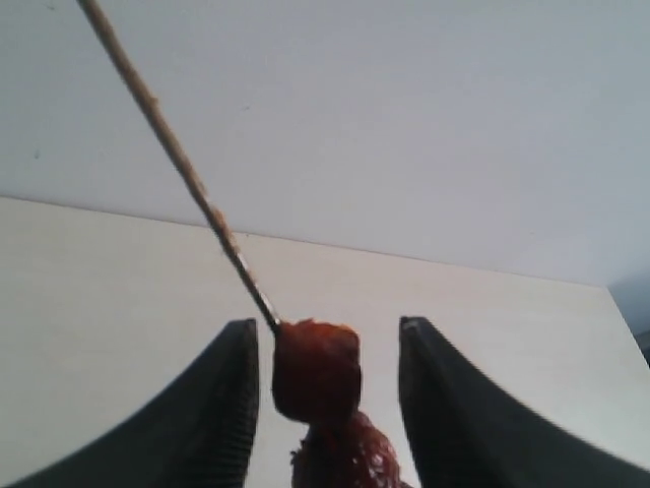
Getting the TCP in line with the skewer takes 95 mm to the left and 40 mm up.
Measured along the approach axis, the fingertips are short of the skewer by 168 mm.
